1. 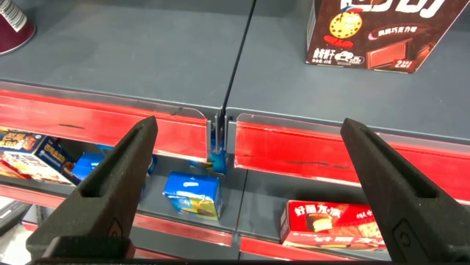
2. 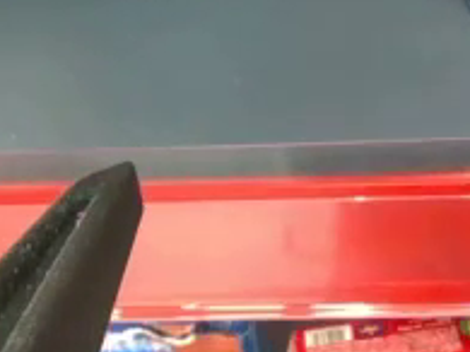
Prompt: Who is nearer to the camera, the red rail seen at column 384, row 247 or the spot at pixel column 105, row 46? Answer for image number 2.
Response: the red rail seen at column 384, row 247

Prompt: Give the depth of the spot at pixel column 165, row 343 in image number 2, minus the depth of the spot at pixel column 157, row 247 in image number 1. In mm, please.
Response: -140 mm

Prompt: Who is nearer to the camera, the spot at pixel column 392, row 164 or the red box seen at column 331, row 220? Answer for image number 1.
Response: the spot at pixel column 392, row 164

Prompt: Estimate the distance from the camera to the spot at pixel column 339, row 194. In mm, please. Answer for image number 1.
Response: 565 mm

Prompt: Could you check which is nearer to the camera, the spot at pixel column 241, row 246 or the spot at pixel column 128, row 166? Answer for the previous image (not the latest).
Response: the spot at pixel column 128, row 166

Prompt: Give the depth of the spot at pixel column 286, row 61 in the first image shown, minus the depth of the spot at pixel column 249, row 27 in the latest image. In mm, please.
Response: -35 mm

